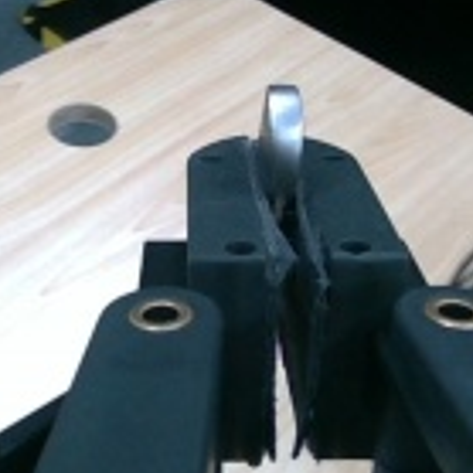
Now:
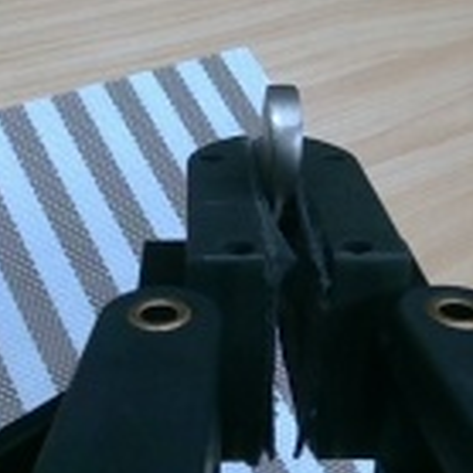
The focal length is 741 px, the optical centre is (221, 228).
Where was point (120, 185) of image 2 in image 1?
out of view
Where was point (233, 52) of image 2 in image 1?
out of view
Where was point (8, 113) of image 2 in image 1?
out of view
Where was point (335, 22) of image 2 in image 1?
out of view
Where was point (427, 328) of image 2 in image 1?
on the gripper
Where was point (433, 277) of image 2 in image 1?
out of view
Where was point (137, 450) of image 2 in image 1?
on the gripper
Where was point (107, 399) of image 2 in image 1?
on the gripper
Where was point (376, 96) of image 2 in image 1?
out of view
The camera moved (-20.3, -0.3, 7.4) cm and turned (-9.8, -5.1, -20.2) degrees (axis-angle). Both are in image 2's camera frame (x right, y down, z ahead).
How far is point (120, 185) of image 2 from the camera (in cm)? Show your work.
Same point in image 1: out of view, so can't triangulate
Estimated depth ≈ 27.9 cm
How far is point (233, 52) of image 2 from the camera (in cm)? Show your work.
Same point in image 1: out of view, so can't triangulate
Estimated depth ≈ 32.8 cm
